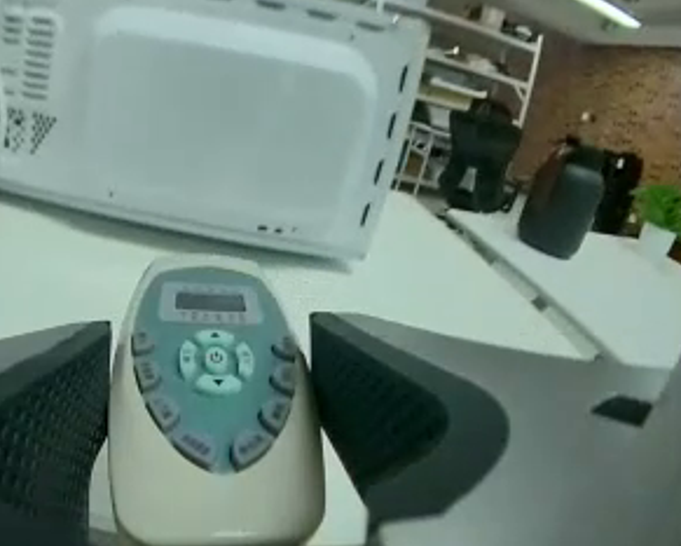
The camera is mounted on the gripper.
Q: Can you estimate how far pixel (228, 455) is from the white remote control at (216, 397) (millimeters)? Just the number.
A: 14
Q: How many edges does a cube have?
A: A cube has 12 edges.
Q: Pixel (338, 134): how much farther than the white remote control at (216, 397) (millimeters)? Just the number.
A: 197
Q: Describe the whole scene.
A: A gripper with dark textured pads is around a white remote control with a teal button panel, over a white table. A white appliance resembling a microwave stands behind it. Further back are another white table with a dark bag and a green plant, white shelves and a brick wall.
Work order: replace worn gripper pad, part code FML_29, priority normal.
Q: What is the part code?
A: FML_29
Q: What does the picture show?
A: It shows a gripper's dark fingers on either side of a remote control above a white table in an indoor room.
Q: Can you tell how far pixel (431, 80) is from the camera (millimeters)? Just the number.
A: 3304
